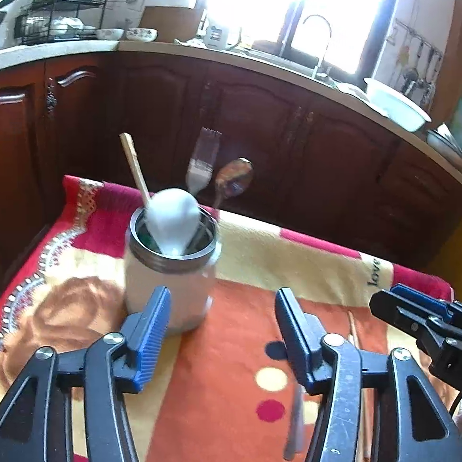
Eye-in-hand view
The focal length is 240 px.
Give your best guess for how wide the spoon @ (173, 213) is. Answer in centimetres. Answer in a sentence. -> To grasp the spoon @ (173, 213), the gripper must open about 5.4cm.
